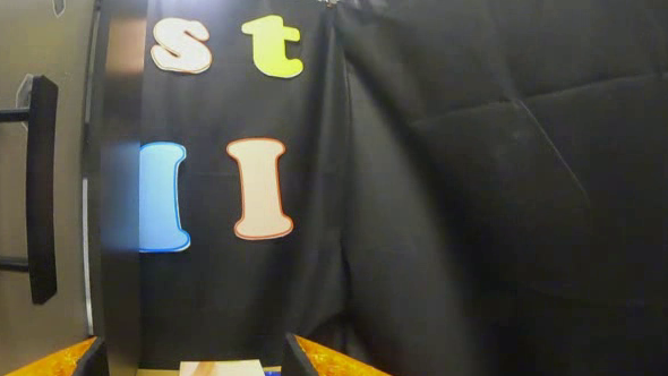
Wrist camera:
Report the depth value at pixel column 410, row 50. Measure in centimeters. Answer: About 91.9 centimeters from the camera.
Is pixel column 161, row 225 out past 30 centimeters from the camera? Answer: Yes.
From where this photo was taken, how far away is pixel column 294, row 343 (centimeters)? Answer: Roughly 14.4 centimeters from the viewpoint.
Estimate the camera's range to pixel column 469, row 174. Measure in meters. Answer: Around 0.766 meters.
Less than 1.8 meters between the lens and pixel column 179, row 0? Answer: Yes.
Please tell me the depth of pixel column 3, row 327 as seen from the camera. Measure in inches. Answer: It's about 5.3 inches away.
